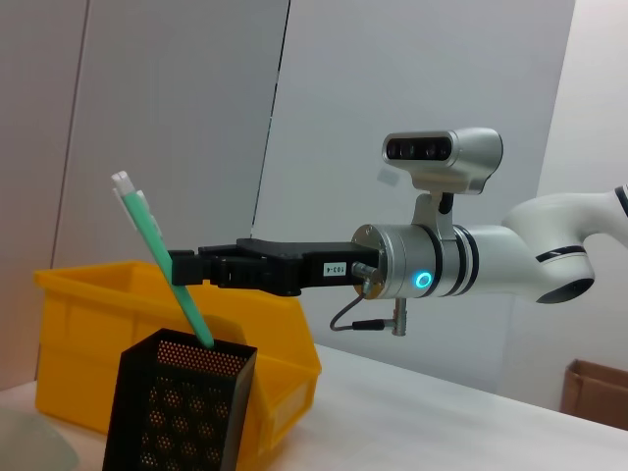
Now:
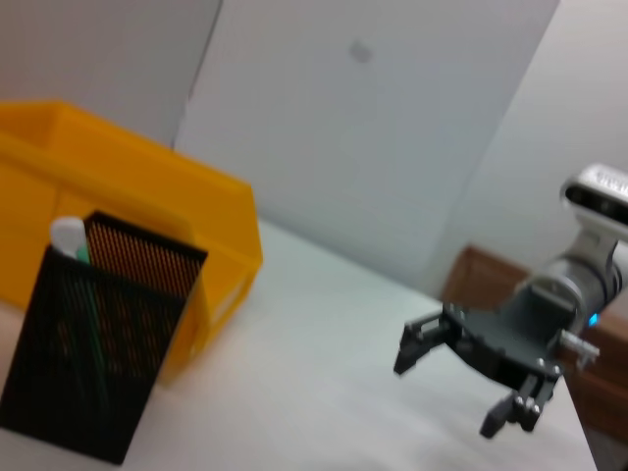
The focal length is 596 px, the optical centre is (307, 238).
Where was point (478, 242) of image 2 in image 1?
[583, 358]
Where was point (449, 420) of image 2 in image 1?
out of view
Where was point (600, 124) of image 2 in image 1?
out of view
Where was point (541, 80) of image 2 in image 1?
[601, 185]
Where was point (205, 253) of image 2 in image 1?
[253, 349]
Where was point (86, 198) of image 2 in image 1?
[156, 323]
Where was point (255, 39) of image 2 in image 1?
[300, 190]
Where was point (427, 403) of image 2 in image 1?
out of view
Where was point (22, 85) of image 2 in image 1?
[106, 255]
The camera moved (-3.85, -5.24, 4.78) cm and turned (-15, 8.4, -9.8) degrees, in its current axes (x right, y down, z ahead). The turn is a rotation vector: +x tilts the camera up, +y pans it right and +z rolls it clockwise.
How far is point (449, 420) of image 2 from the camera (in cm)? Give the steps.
Match in image 1: out of view, so can't triangulate
Depth ≈ 52.1 cm
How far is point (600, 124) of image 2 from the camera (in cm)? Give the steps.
Match in image 1: out of view, so can't triangulate
Depth ≈ 248.1 cm
